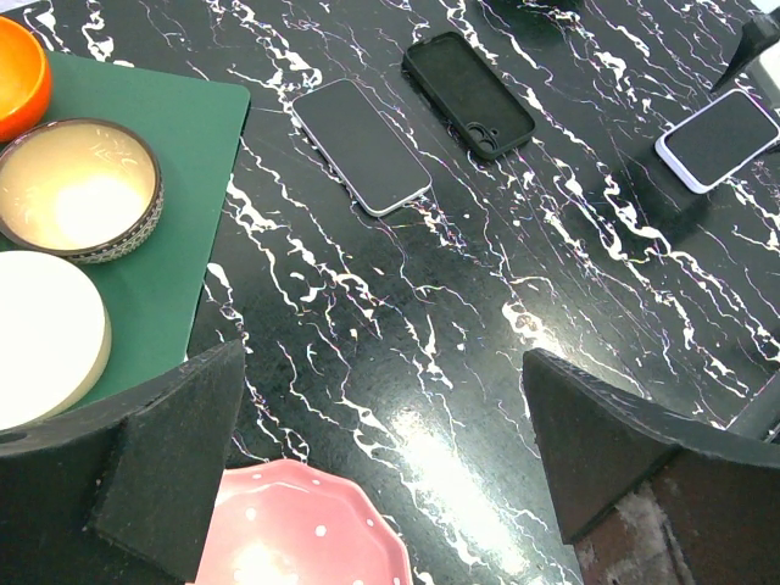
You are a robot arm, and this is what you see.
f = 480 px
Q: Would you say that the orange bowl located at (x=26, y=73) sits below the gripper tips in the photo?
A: no
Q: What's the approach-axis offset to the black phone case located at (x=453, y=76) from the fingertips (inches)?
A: ~16.5 in
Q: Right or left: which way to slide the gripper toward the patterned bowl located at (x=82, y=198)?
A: left
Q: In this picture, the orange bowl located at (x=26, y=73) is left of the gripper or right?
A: left
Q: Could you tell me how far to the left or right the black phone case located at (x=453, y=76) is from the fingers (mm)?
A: right by 65 mm
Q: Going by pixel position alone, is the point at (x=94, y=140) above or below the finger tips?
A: above
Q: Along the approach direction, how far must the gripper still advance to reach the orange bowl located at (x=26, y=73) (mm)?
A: ~307 mm
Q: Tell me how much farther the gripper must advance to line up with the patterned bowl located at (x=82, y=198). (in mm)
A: ~212 mm
